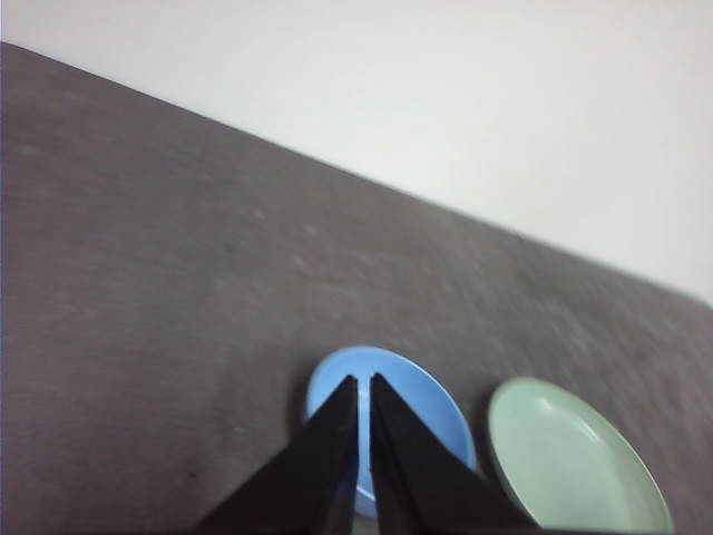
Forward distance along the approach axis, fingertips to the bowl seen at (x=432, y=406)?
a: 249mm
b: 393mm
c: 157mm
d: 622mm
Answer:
a: 249mm
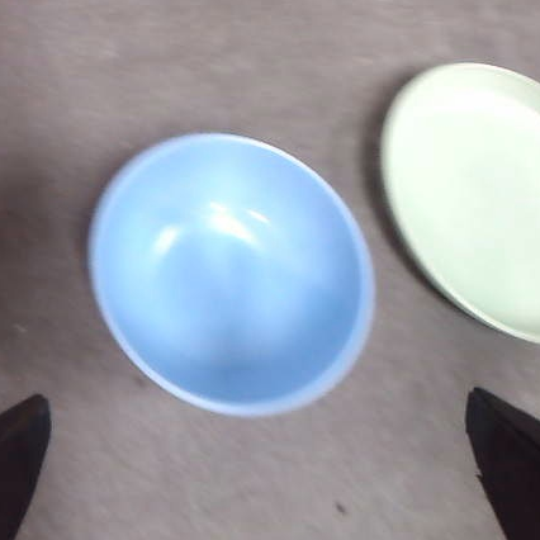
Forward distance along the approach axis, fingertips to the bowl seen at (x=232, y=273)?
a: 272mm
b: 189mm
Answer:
b: 189mm
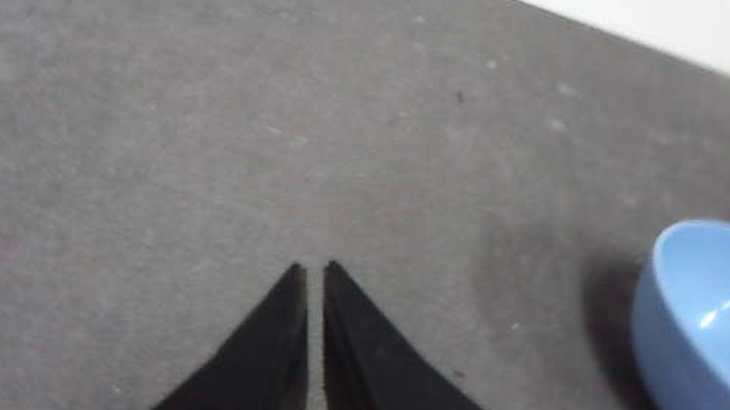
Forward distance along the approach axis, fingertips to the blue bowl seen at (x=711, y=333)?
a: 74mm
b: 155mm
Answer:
b: 155mm
